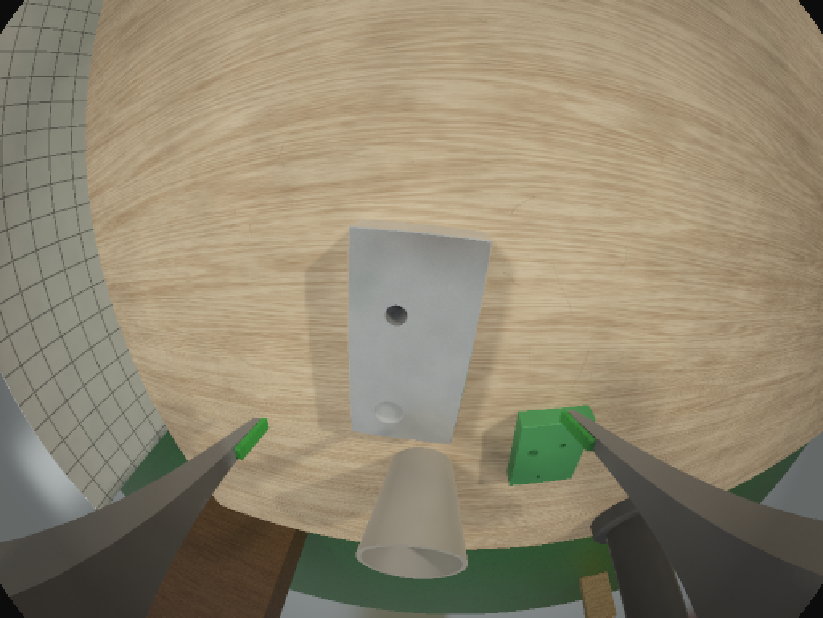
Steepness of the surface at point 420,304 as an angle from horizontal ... 0°
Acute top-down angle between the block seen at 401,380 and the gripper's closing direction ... 84°
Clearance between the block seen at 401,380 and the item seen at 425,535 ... 1.2 inches
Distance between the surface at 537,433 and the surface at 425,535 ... 3.7 inches
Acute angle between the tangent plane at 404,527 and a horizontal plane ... 83°
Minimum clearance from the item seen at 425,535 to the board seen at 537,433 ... 1.6 inches
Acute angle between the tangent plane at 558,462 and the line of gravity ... 90°
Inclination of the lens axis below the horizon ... 65°
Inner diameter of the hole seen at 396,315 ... 0.4 inches
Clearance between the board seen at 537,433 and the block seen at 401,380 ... 1.7 inches
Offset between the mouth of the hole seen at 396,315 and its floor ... 0.8 inches
